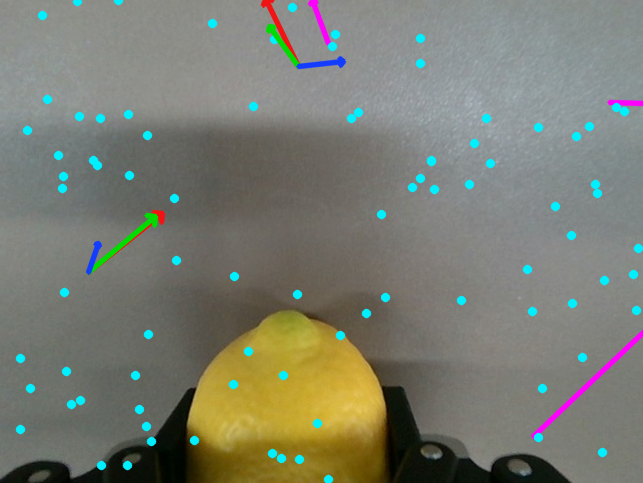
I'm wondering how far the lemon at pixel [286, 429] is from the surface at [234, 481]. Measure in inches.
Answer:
Looks like 0.7 inches.
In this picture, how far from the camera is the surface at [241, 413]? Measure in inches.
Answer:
I'd say 4.5 inches.
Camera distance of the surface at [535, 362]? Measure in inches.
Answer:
Its depth is about 6.3 inches.
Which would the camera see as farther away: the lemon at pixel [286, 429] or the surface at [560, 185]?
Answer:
The surface at [560, 185], I'd say.
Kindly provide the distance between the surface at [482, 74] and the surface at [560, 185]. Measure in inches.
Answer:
Approximately 1.7 inches.
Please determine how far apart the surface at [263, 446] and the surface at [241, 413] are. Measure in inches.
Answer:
About 0.4 inches apart.
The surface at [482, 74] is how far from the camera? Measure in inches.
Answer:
Roughly 5.6 inches.
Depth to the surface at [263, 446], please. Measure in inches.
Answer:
The depth is 4.3 inches.
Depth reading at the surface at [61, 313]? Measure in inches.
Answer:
I'd estimate 6.4 inches.
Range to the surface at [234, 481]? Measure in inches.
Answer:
Approximately 4.3 inches.
